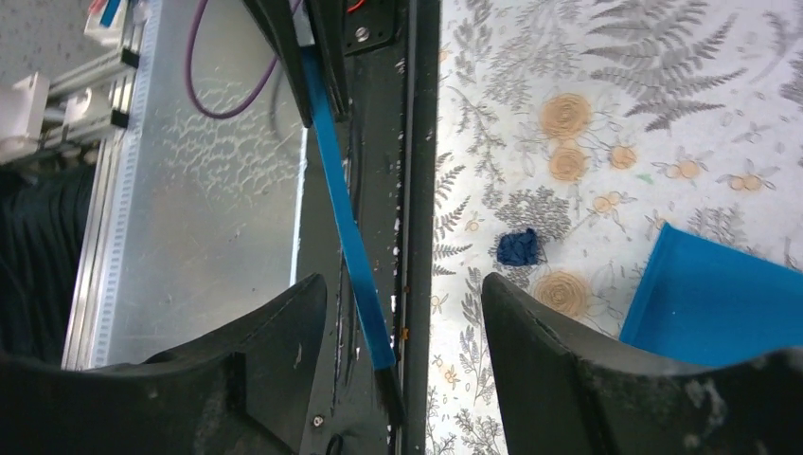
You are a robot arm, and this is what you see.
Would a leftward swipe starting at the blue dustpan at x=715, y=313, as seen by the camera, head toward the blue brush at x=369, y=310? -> yes
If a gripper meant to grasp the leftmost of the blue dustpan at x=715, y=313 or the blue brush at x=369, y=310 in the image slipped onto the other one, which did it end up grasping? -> the blue dustpan
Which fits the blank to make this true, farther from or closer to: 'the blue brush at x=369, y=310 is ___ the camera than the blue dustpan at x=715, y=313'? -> closer to
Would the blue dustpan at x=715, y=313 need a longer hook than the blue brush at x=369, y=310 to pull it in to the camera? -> yes
